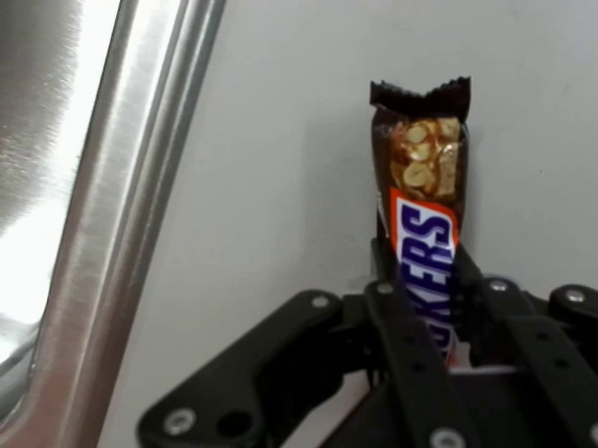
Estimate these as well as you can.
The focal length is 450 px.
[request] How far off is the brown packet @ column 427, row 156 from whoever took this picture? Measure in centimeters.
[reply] Maybe 13.8cm.
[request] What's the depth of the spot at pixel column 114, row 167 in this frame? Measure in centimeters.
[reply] Maybe 17.5cm.
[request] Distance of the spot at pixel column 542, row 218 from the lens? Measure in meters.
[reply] 0.172m, roughly.
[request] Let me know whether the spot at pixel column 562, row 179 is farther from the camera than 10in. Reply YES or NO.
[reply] NO
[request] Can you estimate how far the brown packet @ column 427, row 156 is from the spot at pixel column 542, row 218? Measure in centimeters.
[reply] My estimate is 6.8cm.
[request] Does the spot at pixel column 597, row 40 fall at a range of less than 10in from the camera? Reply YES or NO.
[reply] YES
